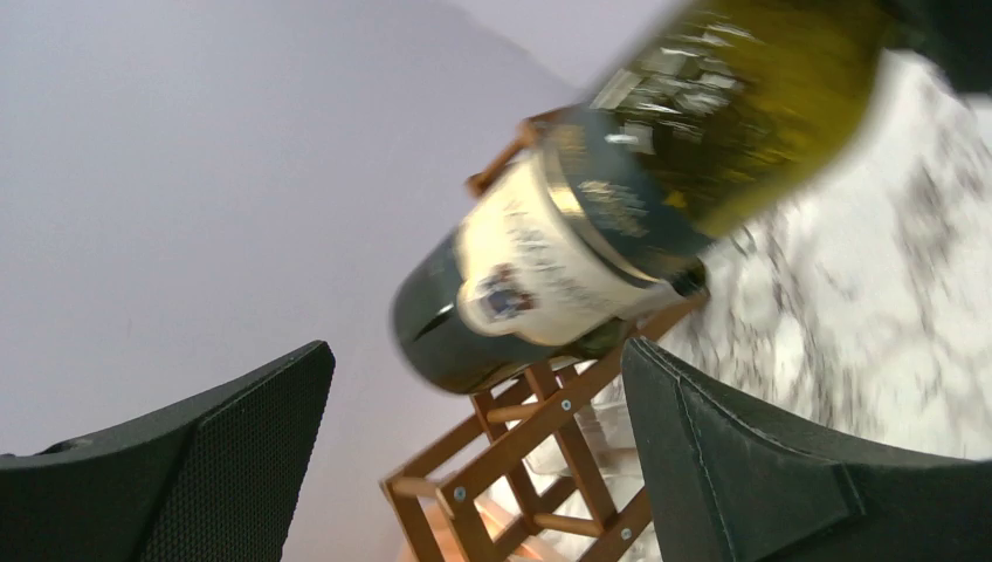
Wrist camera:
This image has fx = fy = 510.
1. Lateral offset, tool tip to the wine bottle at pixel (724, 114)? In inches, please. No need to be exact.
Right 3 inches
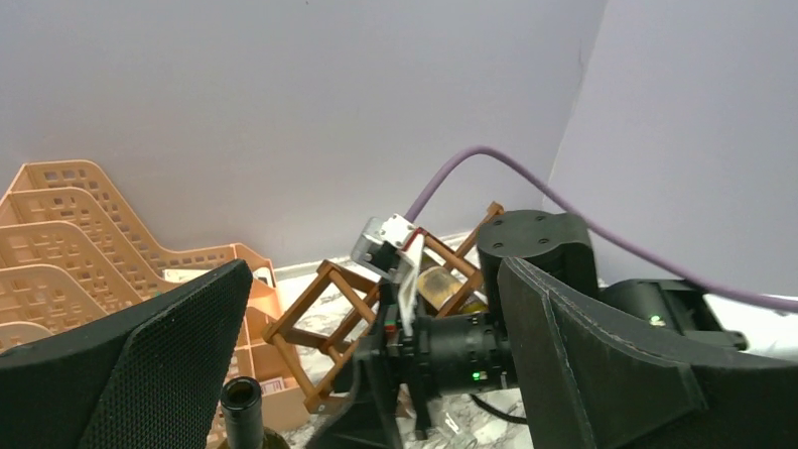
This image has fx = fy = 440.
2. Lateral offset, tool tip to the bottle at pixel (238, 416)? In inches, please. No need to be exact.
Left 4 inches
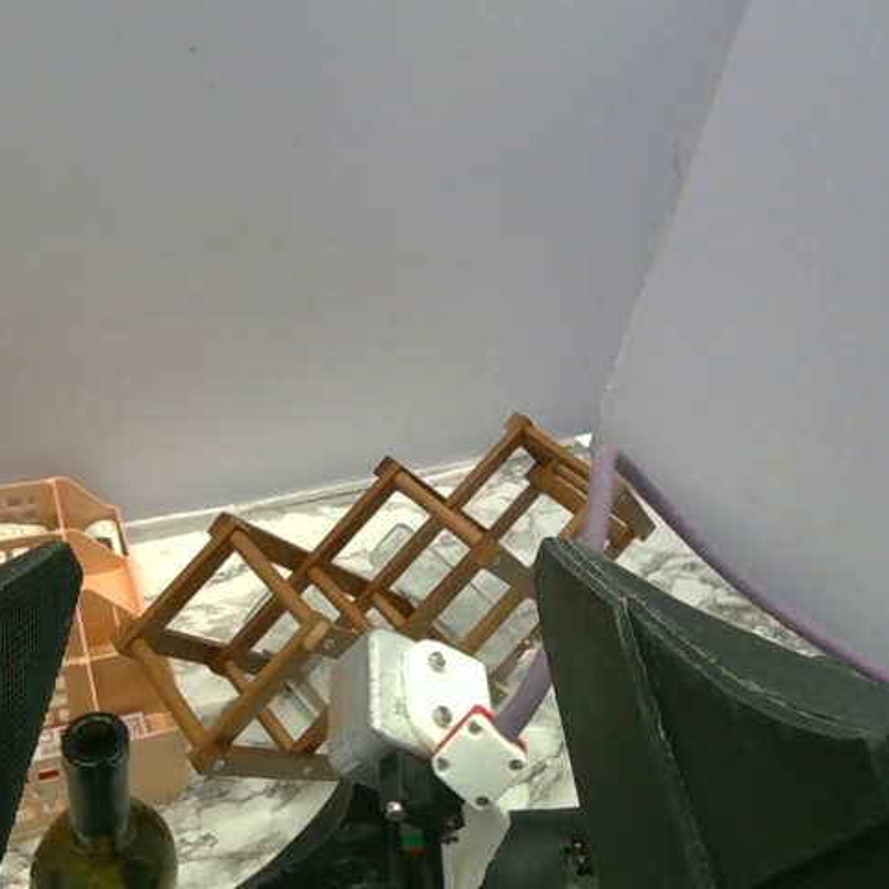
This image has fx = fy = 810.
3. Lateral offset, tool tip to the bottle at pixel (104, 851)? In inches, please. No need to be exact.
Left 4 inches
